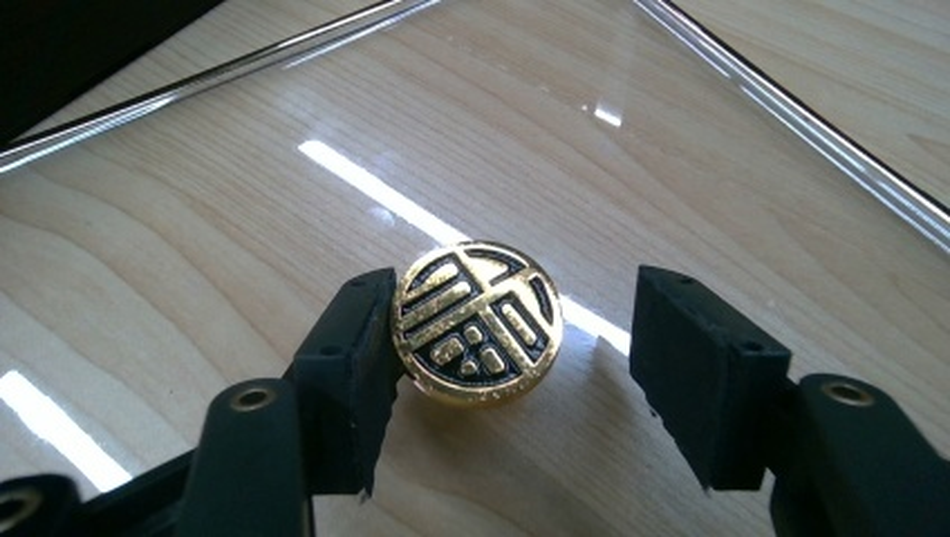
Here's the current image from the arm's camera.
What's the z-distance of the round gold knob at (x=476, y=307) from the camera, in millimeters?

82 mm

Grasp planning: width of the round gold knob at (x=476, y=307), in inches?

1.1 in

